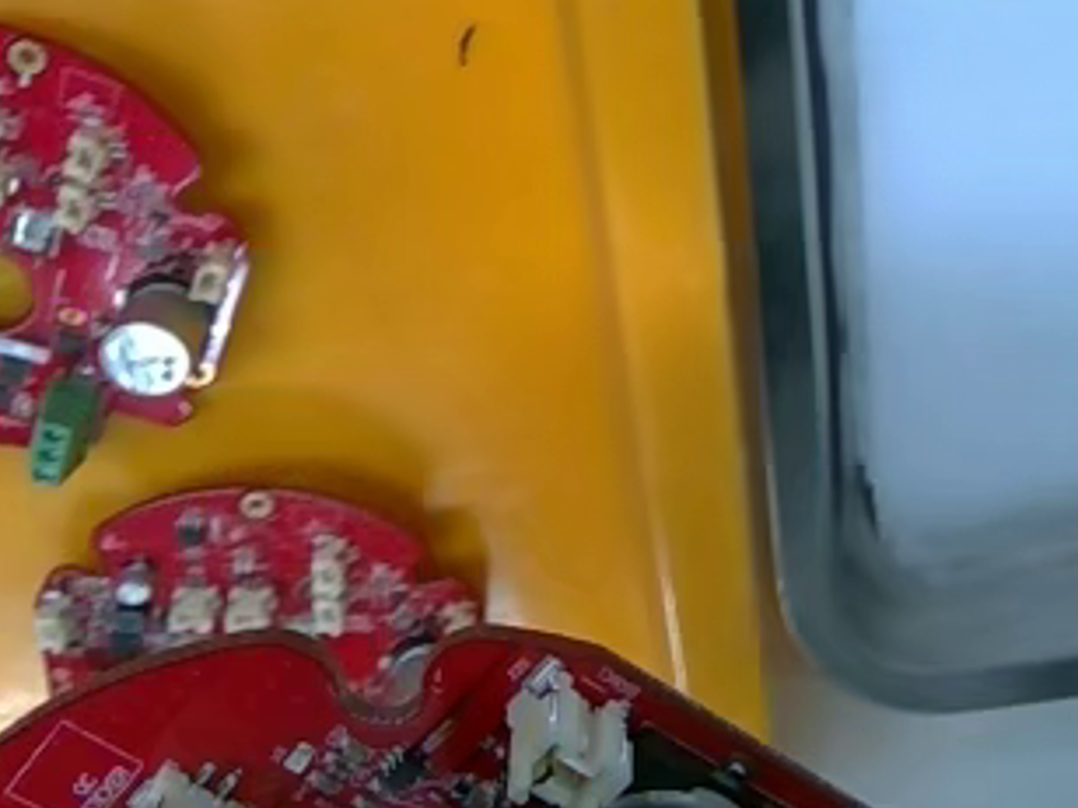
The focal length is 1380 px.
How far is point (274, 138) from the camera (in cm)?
26.2
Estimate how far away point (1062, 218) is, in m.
0.282
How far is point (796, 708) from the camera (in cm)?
32.1
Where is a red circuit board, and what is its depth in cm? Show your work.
Pixel: (362, 585)
Edge pixels: (43, 589), (467, 589)
Size in pixels = 467 − 43 = 424 px
Physical size ≈ 8.5 cm
Depth = focal length × physical size / size in pixels = 1380 × 8.5 / 424 = 27.7 cm
